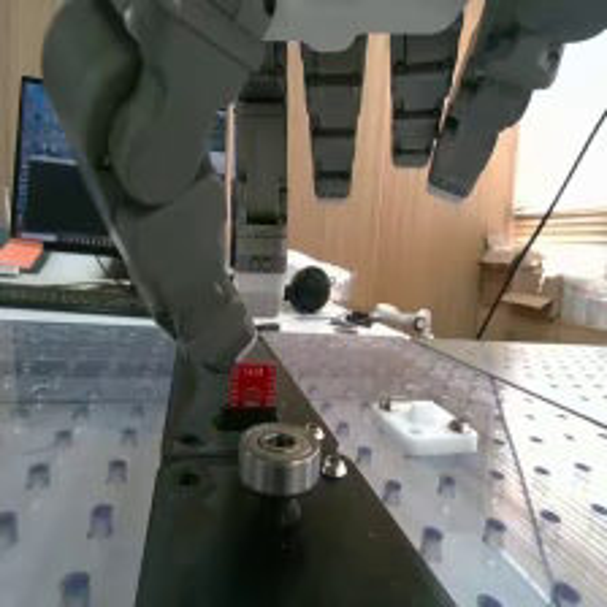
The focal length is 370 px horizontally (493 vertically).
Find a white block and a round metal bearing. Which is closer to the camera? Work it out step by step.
White block: pixel (426, 426), depth ≈ 17.7 cm
Round metal bearing: pixel (280, 462), depth ≈ 9.8 cm
Depths: 9.8 < 17.7
Answer: round metal bearing
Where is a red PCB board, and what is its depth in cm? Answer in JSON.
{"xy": [253, 386], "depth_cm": 15.6}
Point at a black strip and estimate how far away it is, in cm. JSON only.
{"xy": [204, 529], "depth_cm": 9.7}
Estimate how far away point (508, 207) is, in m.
3.31
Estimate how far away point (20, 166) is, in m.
0.90
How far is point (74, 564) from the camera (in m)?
0.09
